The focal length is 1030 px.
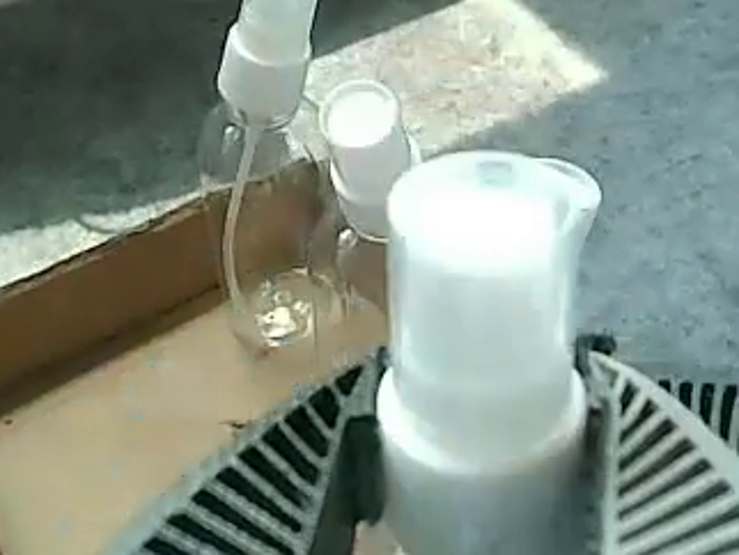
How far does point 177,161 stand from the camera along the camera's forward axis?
0.411 metres

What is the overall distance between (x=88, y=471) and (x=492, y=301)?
9.65 inches

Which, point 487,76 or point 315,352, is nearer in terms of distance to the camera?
point 315,352

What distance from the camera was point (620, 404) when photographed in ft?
0.390

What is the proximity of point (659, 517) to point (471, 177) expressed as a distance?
4.0cm

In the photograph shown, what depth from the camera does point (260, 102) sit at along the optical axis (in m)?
0.272

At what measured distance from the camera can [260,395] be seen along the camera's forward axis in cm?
34.1

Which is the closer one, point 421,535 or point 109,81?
point 421,535

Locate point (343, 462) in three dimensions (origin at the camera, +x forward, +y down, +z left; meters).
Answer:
(0.120, 0.021, 0.003)

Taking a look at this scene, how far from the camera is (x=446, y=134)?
0.421 meters

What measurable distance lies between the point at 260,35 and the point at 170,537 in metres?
0.179

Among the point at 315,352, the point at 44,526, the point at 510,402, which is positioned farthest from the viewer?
the point at 315,352

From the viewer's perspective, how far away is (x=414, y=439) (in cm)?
11.9

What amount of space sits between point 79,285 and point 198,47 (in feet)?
0.533

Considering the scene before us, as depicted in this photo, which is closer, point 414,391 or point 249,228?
point 414,391

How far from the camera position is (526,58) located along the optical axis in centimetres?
45.1

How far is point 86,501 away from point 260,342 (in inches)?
2.88

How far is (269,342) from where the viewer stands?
35.2cm

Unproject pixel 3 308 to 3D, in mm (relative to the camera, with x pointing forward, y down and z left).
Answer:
(320, 9, 109)

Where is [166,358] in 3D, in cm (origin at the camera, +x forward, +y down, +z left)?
(35.0, 2.7, 6.7)

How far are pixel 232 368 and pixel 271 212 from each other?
6.0 cm

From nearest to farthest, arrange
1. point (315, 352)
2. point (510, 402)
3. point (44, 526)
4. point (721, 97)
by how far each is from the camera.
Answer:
point (510, 402), point (44, 526), point (315, 352), point (721, 97)

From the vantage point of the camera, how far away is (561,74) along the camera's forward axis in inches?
17.47
